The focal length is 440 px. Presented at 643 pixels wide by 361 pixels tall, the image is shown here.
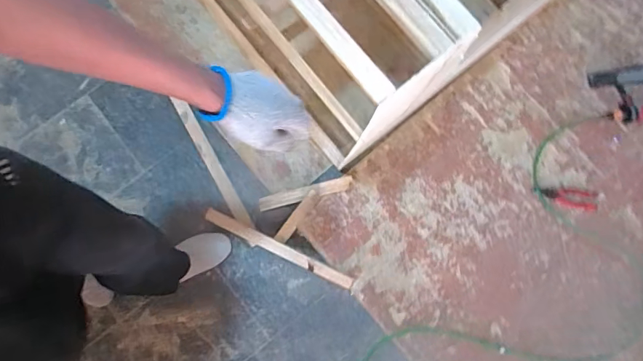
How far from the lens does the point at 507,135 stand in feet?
4.164

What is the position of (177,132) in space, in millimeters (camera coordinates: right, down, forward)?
(-417, -140, 1252)

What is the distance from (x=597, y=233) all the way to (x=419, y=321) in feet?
1.842

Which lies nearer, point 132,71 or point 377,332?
point 132,71

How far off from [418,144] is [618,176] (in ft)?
1.909

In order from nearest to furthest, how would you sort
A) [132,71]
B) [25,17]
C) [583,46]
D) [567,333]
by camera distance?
[25,17], [132,71], [567,333], [583,46]

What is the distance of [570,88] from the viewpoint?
4.256 feet

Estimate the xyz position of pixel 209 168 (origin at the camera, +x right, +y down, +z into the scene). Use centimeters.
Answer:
(-31.9, -3.4, 123.4)

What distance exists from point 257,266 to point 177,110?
1.638 ft

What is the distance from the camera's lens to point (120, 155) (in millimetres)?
1227

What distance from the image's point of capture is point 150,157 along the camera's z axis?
123.7 centimetres

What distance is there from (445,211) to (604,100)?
1.891ft

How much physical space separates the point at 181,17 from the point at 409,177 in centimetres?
81.0

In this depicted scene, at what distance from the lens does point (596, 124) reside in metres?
1.283

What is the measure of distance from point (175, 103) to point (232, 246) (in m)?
0.438

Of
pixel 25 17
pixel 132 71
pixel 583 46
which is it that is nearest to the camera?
pixel 25 17

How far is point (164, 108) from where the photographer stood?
1266 mm

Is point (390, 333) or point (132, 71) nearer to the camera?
point (132, 71)

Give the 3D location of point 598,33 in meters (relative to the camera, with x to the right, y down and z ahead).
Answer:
(0.827, -0.439, 1.312)

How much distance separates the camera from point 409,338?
47.08 inches

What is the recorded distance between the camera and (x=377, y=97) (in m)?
0.676

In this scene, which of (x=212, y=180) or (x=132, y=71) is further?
(x=212, y=180)

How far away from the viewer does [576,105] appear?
50.87 inches
